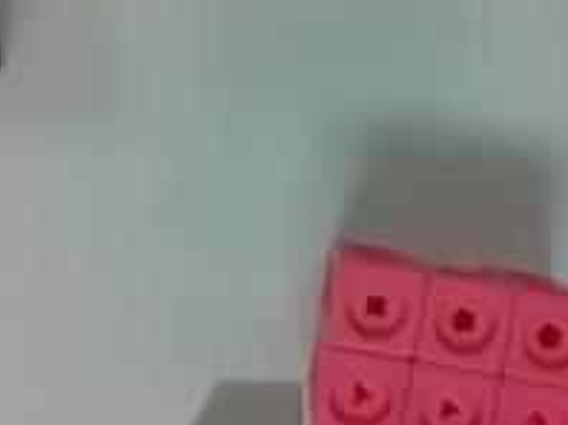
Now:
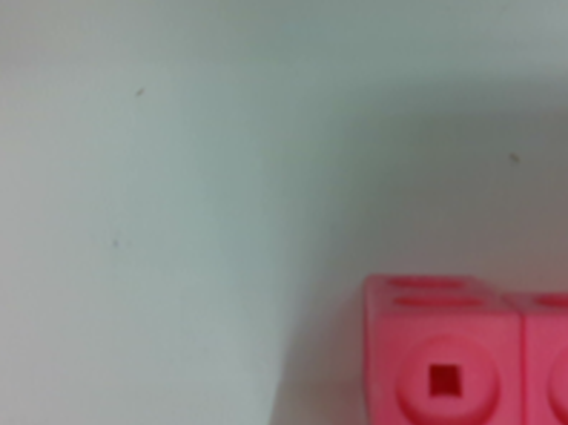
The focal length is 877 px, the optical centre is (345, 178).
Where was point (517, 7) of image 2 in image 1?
[438, 67]
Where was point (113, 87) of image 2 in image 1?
[168, 118]
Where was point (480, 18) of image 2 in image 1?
[413, 74]
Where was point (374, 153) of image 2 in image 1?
[341, 164]
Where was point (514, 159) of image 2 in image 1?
[435, 169]
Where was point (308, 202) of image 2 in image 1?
[297, 196]
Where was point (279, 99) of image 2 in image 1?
[278, 127]
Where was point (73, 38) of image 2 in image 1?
[142, 86]
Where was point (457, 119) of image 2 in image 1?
[397, 141]
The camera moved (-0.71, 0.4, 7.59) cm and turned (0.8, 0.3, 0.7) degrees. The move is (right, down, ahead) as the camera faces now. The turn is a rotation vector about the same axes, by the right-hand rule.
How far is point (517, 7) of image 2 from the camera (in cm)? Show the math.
Same point in image 1: (438, 67)
Lens distortion: small
Without the rotation = (438, 67) rotated by (-0.8, -0.3, -0.7) degrees = (432, 78)
Parallax in x = 432 - 517 = -85 px
Pixels from centre = 432 - 345 = 87 px
Depth = (focal length × move right - pixels from centre × move ahead) / parallax = (877 × (-0.71) - 87 × 7.59) / (-85) = (-622.67 - 660.33) / (-85) = -1283 / (-85) = 15.1 cm
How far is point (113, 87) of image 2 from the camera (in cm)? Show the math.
Same point in image 1: (168, 118)
Lens distortion: small
Without the rotation = (168, 118) rotated by (-0.8, -0.3, -0.7) degrees = (163, 132)
Parallax in x = 163 - 113 = 50 px
Pixels from centre = 163 - 345 = -182 px
Depth = (focal length × move right - pixels from centre × move ahead) / parallax = (877 × (-0.71) - (-182) × 7.59) / 50 = (-622.67 - (-1381.38)) / 50 = 758.71 / 50 = 15.2 cm
